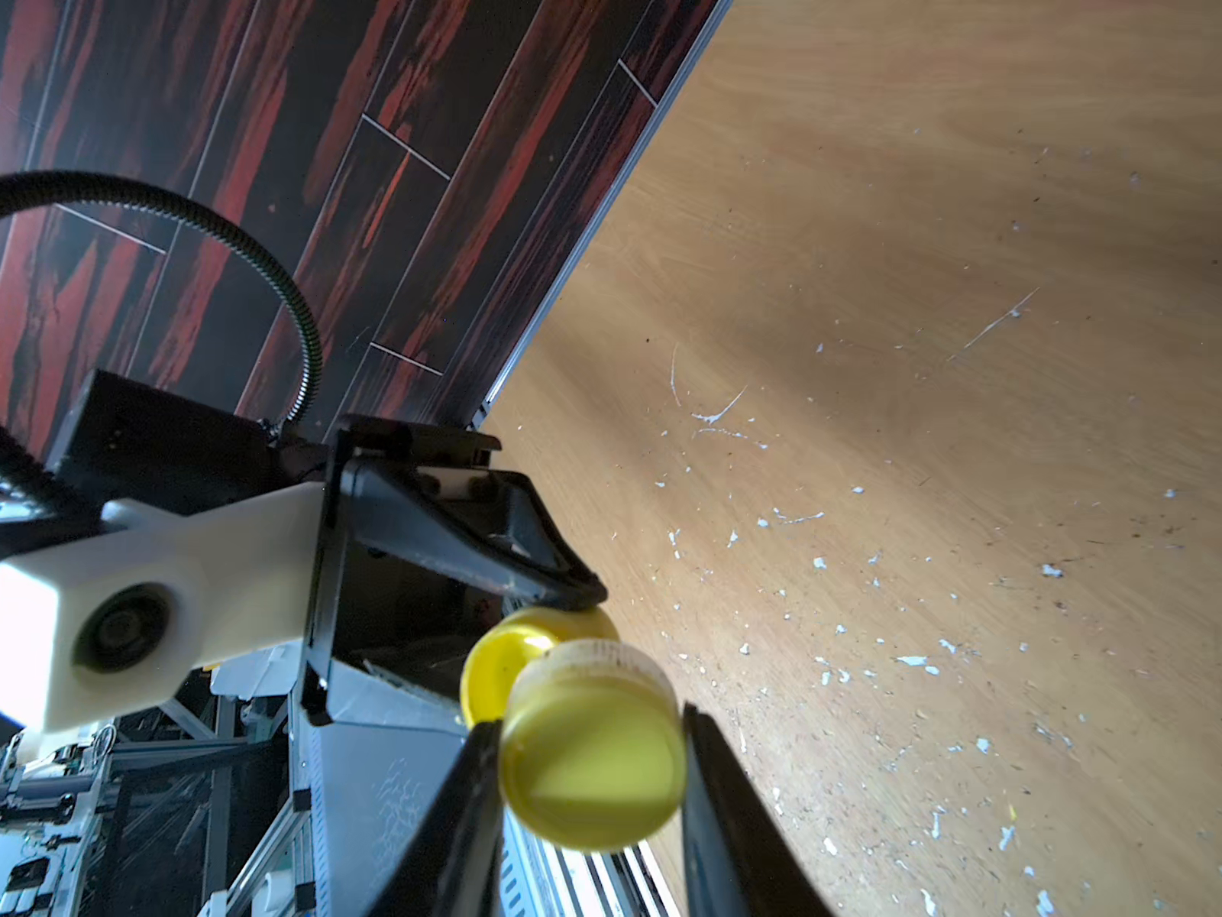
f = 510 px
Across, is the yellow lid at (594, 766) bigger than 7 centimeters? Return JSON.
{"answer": false}
